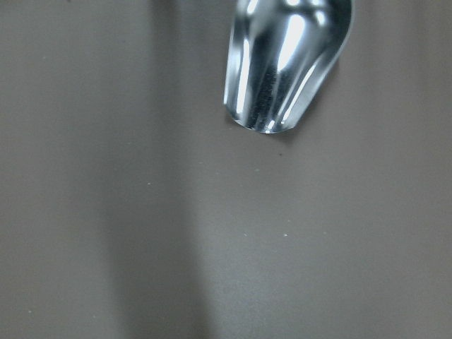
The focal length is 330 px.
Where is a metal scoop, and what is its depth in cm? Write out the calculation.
Location: (286, 44)
Edge pixels: (228, 58), (329, 68)
Size in the image = sqrt((329 - 228)**2 + (68 - 58)**2) = 101 px
Physical size ~ 9.0 cm
Distance = focal length * physical size / size in the image = 330 * 9.0 / 101 = 29.4 cm
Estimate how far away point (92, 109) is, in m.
0.318
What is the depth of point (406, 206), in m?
0.320
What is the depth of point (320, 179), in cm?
32.0
